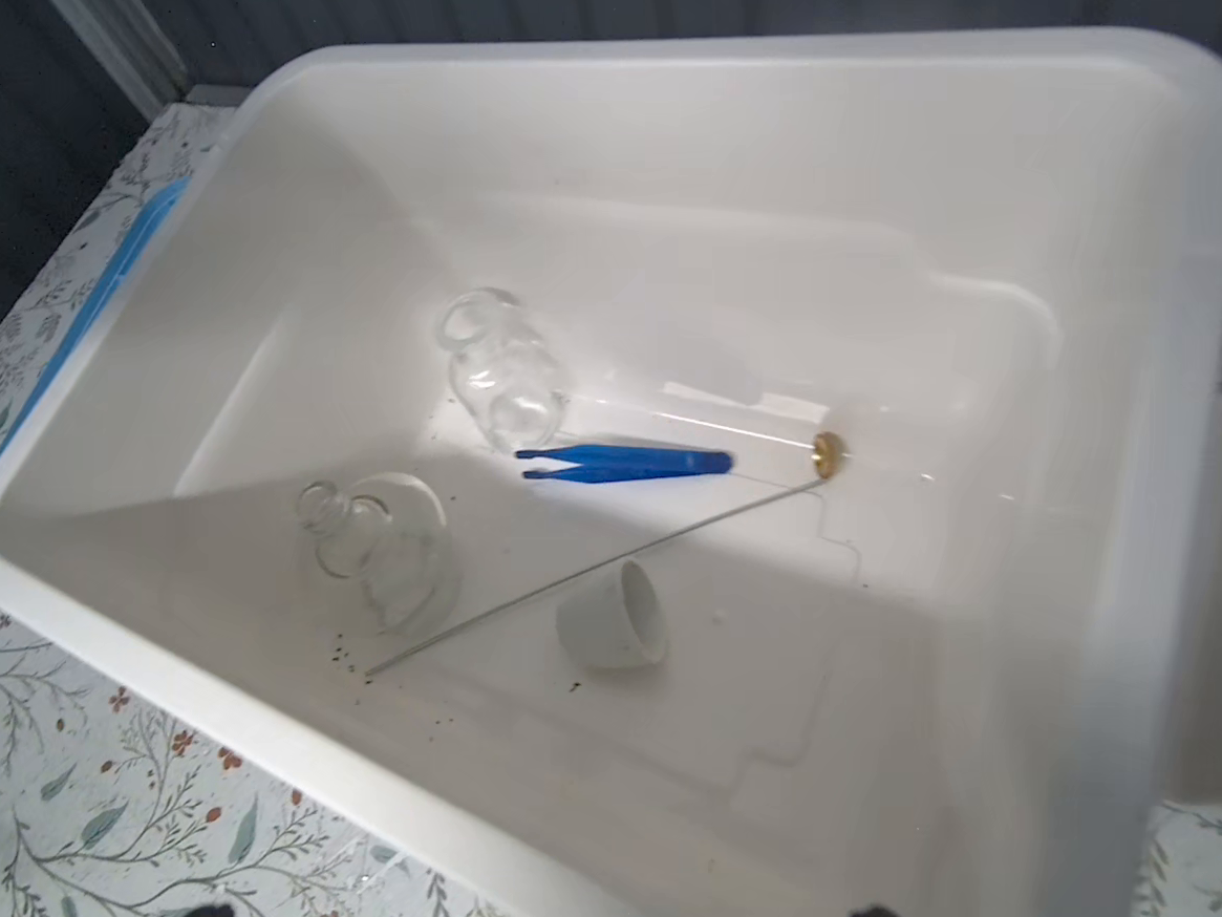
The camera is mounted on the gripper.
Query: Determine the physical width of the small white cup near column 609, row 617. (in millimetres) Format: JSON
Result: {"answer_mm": 49}
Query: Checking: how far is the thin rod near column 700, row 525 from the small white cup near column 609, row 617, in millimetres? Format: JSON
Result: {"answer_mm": 64}
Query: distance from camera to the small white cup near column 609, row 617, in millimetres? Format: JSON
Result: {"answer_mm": 321}
